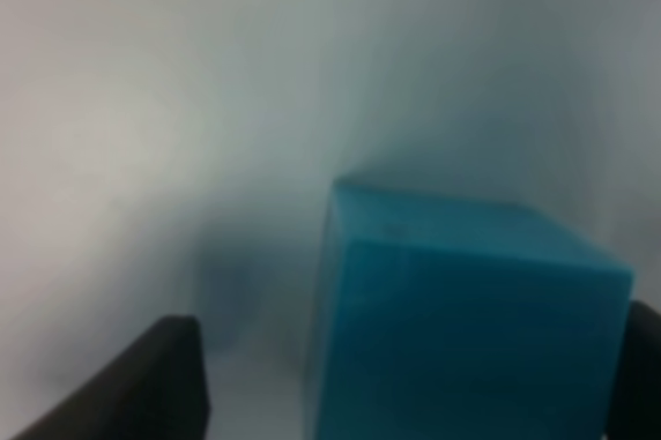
Query: I'd like the distance from the camera to the cyan cube at 461,315.
Result: ~9.2 centimetres.
Query: Looking through the gripper camera, what's the vertical distance between the gripper's aim line and the cyan cube at 461,315?
Result: Up by 2.1 centimetres.
